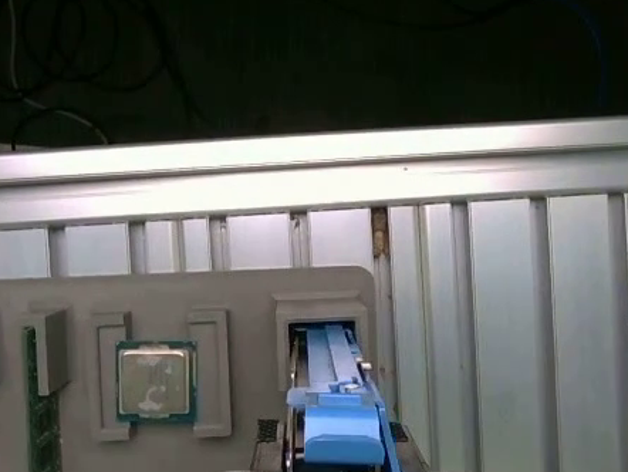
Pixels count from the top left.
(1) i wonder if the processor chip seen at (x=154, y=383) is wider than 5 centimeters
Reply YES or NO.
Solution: NO.
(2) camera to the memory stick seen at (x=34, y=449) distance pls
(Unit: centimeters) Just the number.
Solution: 24.3
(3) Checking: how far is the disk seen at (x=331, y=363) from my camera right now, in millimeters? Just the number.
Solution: 183
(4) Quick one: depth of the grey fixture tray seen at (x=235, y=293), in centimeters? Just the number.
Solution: 26.8
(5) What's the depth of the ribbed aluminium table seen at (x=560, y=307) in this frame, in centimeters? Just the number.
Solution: 28.0
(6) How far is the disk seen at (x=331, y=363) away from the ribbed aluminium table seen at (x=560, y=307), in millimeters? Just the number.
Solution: 154
